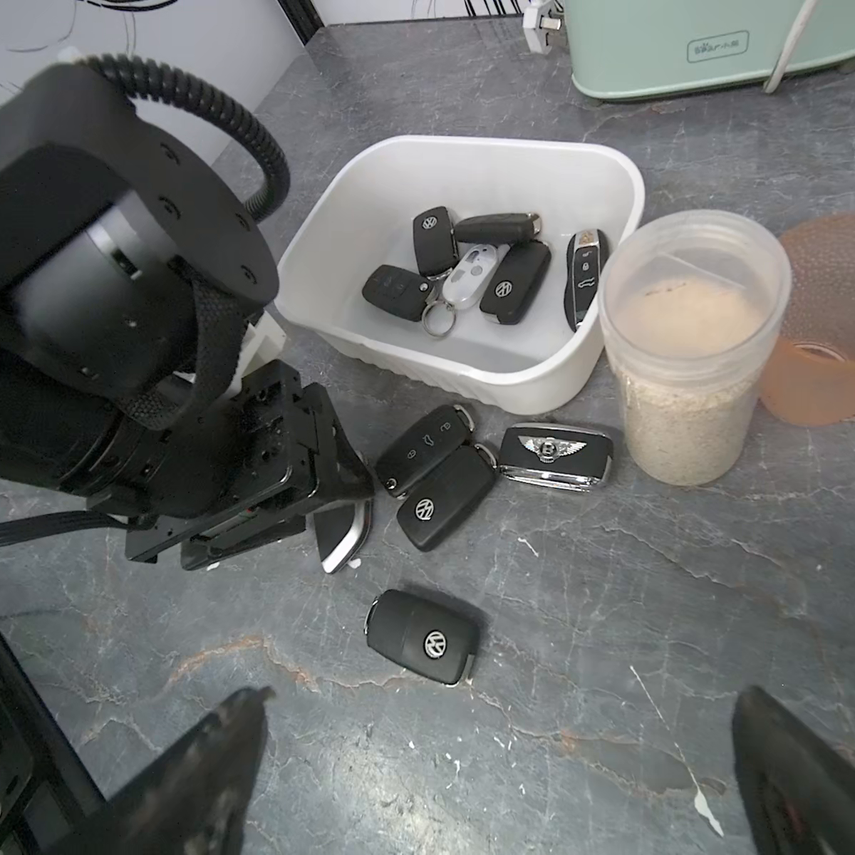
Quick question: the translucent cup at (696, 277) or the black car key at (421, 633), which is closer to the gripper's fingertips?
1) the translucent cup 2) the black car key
1) the translucent cup
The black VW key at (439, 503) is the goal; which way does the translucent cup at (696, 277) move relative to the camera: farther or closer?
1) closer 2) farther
2) farther
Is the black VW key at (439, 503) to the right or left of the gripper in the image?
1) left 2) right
1) left
